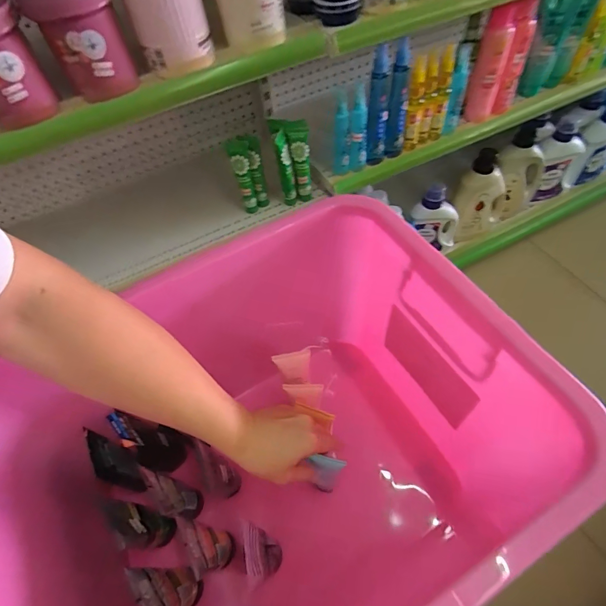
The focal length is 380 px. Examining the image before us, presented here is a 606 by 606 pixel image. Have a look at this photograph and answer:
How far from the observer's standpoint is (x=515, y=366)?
1.161ft

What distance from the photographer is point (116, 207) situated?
0.998 m

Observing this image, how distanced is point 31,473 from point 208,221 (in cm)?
79.1

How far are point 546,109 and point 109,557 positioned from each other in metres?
1.270

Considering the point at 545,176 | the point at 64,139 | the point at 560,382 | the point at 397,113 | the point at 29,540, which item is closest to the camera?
the point at 560,382

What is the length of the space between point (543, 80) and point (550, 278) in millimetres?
693

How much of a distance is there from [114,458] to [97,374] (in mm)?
257

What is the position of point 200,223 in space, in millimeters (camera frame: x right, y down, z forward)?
(-287, -219, 1087)

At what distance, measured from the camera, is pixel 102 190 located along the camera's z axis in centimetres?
96.3

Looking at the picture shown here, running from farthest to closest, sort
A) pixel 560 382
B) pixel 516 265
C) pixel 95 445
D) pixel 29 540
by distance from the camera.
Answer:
pixel 516 265, pixel 95 445, pixel 29 540, pixel 560 382

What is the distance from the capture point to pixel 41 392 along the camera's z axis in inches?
17.52

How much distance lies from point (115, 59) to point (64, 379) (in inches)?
17.36

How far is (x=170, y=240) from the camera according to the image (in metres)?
1.076

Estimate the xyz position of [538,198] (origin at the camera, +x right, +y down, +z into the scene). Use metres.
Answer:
(0.764, -0.337, 1.228)

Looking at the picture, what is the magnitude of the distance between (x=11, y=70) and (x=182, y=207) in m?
0.584

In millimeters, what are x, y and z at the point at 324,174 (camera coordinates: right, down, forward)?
(50, -288, 871)

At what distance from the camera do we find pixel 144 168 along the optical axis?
0.974 m

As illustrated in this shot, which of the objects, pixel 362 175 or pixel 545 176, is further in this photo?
pixel 545 176

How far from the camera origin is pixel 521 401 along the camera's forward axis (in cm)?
36.5

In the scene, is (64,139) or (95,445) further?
(64,139)

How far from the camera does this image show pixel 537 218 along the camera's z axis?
4.261ft

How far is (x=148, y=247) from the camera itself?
1059 mm

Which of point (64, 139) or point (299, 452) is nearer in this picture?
point (299, 452)
